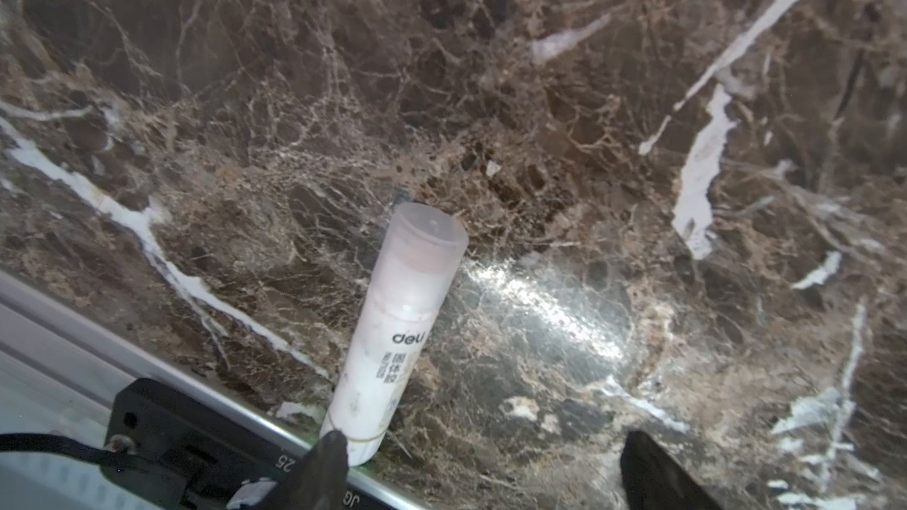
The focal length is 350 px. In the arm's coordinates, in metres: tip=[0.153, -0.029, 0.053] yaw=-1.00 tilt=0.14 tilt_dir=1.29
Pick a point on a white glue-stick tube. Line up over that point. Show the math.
White glue-stick tube: pixel (424, 246)
Where the gripper would land: (490, 341)
Gap right in the image ≈ -0.019 m
Gap up in the image ≈ 0.045 m
Image right, in the arm's axes = (cos(yaw), sin(yaw)) = (cos(-1.00), sin(-1.00)) = (0.540, -0.841)
Image up, in the arm's axes = (-sin(yaw), cos(yaw)) = (0.841, 0.540)
Move = gap right × image right + gap up × image up = -0.019 × (0.540, -0.841) + 0.045 × (0.841, 0.540) = (0.028, 0.040) m
Target = tip + move = (0.153, -0.029) + (0.028, 0.040) = (0.181, 0.011) m
Length of the move = √(0.028² + 0.040²) = 0.049 m
Lined up to begin with (within 0.02 m)? 0.049 ≥ 0.02, so no
